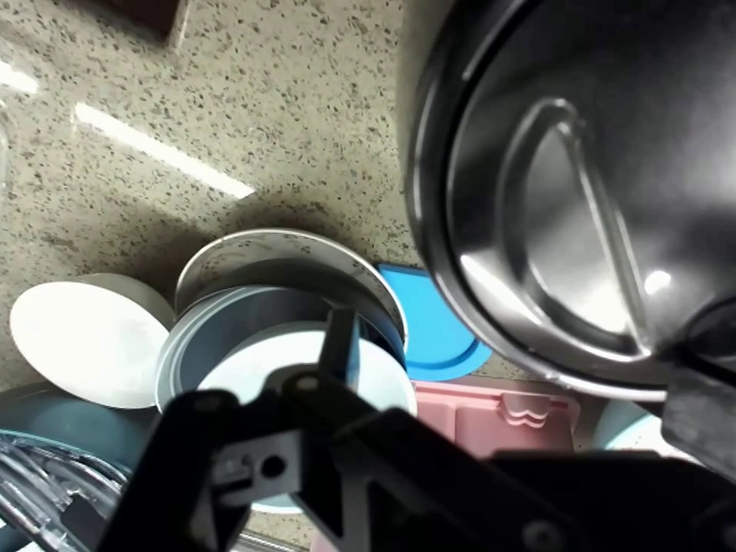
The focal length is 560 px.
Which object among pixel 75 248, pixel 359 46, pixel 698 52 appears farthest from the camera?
pixel 75 248

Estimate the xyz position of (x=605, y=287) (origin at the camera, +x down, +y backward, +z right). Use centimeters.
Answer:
(0.2, -11.7, 5.1)

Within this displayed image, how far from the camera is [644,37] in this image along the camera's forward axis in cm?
9.1

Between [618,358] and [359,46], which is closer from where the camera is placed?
[618,358]

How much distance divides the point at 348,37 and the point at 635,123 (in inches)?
10.50

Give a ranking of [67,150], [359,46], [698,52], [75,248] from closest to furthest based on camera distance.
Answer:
[698,52] < [359,46] < [67,150] < [75,248]

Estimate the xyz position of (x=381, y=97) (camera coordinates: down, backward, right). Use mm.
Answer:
(-111, -350, 9)

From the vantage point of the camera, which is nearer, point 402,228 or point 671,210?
point 671,210

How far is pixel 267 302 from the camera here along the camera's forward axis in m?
0.370

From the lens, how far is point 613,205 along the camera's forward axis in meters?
0.107

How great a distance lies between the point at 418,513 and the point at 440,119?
69mm

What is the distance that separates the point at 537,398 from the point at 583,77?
407 mm

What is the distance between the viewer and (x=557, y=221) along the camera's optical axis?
0.366 feet

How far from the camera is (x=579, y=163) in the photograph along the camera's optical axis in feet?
0.341

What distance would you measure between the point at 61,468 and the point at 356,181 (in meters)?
0.303

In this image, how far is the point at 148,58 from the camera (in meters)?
0.359

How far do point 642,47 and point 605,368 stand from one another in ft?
0.241

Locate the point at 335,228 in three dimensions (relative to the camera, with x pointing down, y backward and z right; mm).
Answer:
(-35, -411, -23)

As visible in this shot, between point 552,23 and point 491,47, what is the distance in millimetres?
11

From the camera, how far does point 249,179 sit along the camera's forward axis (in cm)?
39.8

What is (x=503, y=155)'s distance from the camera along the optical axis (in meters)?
0.107

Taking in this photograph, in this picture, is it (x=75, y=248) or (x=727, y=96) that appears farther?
(x=75, y=248)

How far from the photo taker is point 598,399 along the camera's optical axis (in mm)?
453
